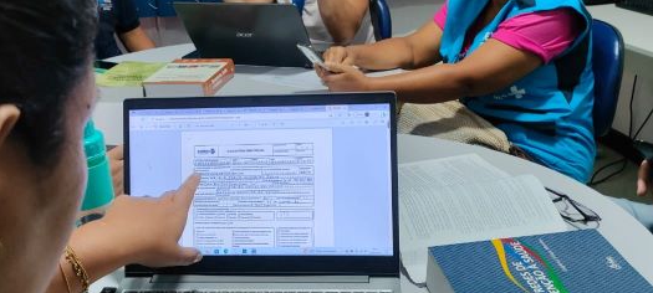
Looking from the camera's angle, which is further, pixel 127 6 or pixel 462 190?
pixel 127 6

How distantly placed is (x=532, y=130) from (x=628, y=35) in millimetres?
865

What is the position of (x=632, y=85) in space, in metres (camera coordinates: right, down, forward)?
(1.41, -0.29, 3.22)

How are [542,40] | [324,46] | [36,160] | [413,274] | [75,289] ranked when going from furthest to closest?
[324,46]
[542,40]
[413,274]
[75,289]
[36,160]

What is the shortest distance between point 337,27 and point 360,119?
1569 millimetres

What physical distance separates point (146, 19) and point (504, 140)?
79.5 inches

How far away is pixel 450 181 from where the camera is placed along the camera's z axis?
1.23m

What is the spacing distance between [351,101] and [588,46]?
3.64 feet

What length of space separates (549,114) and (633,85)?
166 cm

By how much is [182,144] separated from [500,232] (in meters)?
0.51

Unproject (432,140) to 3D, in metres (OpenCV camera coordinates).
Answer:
(0.22, -0.01, 1.46)

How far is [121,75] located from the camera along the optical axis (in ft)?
5.43

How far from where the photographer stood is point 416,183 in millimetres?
1230

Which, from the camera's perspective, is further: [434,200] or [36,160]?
[434,200]

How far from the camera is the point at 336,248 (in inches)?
36.4

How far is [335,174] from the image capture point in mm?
928

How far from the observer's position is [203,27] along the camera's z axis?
1901mm

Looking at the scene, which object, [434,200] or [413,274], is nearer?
[413,274]

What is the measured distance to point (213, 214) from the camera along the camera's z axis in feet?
3.08

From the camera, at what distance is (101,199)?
0.95 metres

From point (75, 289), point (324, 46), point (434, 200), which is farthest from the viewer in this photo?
point (324, 46)

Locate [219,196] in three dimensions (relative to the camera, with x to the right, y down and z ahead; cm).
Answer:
(-15, 7, 93)

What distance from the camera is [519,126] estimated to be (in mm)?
1823
